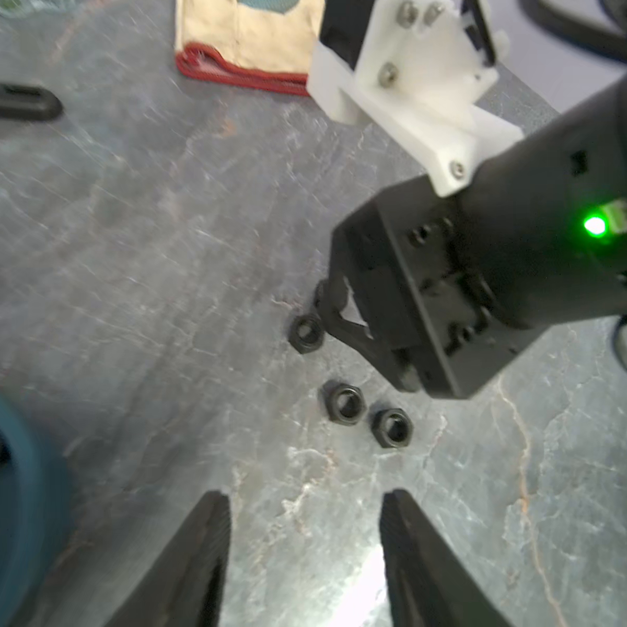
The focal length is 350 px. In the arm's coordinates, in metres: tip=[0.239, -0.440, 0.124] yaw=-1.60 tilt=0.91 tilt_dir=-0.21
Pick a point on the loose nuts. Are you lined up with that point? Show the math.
Loose nuts: at (346, 401)
Going straight down, the gripper lands at: (255, 492)
Offset right in the picture ≈ 0.052 m
Offset up in the picture ≈ 0.046 m
Picture right, in the arm's axes = (cos(yaw), sin(yaw)) = (cos(-1.60), sin(-1.60)) = (-0.029, -1.000)
Picture up, in the arm's axes = (-sin(yaw), cos(yaw)) = (1.000, -0.029)
Move = offset right × picture right + offset up × picture up = 0.052 × (-0.029, -1.000) + 0.046 × (1.000, -0.029) = (0.044, -0.053) m
New position = tip + move = (0.239, -0.440) + (0.044, -0.053) = (0.283, -0.493) m
Distance to move = √(0.044² + (-0.053)²) = 0.069 m
Lined up (within 0.02 m)? 0.069 ≥ 0.02, so no
